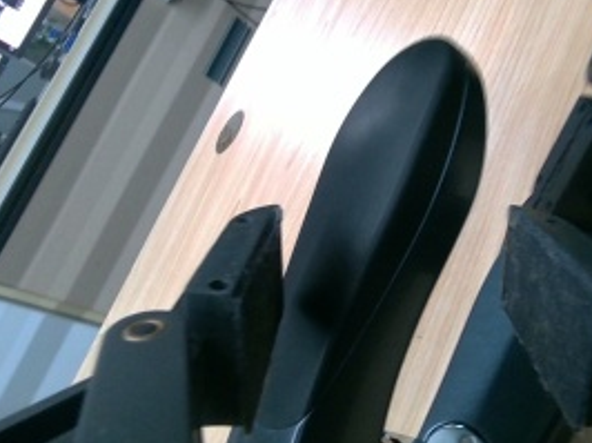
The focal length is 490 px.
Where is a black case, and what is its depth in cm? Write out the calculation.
Position in the image: (372, 225)
Endpoints: (293, 248), (428, 296)
Span in the image = √((428 − 293)² + (296 − 248)²) = 143 px
Actual span ≈ 3.1 cm
Distance = focal length × actual span / span in the image = 490 × 3.1 / 143 = 10.6 cm
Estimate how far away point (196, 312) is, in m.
0.072
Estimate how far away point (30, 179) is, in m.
1.003
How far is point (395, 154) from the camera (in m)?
0.104
